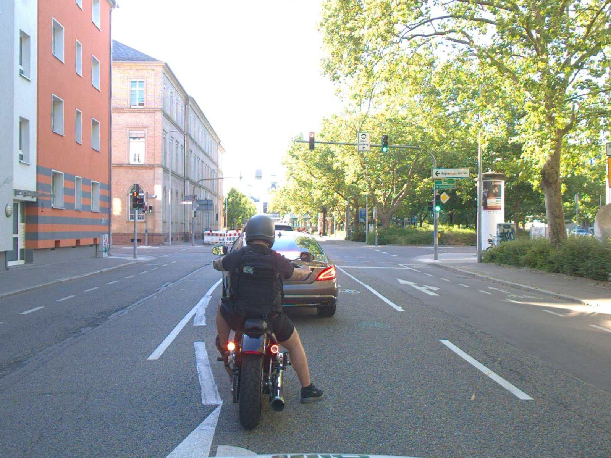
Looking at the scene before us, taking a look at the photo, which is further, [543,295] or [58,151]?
[58,151]

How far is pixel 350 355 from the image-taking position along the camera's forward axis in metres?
7.43

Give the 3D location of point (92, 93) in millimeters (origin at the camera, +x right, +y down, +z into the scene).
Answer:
(-9735, -5911, 27887)

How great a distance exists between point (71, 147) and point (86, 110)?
258 cm

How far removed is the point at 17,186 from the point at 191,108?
43913 millimetres

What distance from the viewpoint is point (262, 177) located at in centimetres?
5186

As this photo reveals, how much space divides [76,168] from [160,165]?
22.3 metres

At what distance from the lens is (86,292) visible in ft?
48.9

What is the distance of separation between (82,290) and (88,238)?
12.8m

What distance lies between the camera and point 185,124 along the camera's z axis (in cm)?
5982

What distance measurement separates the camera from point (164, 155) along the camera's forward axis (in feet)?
164

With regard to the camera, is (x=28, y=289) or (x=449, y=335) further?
(x=28, y=289)

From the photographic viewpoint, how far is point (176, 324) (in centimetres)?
971

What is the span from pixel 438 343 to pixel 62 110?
20421 millimetres

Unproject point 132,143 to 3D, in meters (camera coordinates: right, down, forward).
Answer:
(-13.61, -6.39, 47.98)

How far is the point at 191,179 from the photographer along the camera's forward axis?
6298 centimetres

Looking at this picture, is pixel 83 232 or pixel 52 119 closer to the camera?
pixel 52 119

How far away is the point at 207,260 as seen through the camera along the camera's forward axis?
93.3 ft

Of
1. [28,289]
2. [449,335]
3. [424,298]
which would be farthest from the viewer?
[28,289]

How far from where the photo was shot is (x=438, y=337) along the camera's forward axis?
8934 millimetres

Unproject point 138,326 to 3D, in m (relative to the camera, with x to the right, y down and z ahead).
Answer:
(-2.65, 1.48, 9.73)

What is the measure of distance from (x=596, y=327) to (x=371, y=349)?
459cm

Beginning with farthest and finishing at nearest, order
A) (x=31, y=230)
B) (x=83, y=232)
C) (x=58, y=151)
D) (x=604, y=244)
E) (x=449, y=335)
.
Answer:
(x=83, y=232) → (x=58, y=151) → (x=31, y=230) → (x=604, y=244) → (x=449, y=335)
